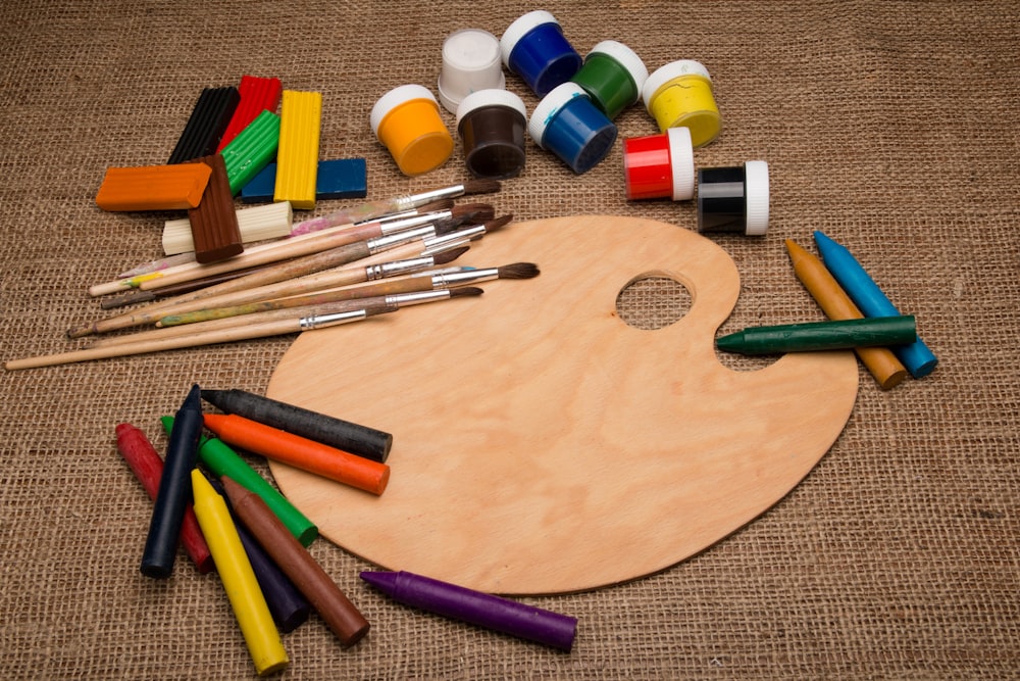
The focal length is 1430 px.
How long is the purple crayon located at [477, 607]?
9.0 cm.
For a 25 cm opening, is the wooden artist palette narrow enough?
Yes.
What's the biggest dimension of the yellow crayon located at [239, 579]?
8.8 cm.
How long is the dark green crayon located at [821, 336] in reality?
8.9 cm.
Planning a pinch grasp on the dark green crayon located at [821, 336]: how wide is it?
1.2 cm.
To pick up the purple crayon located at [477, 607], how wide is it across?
1.3 cm.
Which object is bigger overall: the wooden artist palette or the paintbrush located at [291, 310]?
The wooden artist palette.
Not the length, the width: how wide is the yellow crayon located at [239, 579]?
1.3 cm.
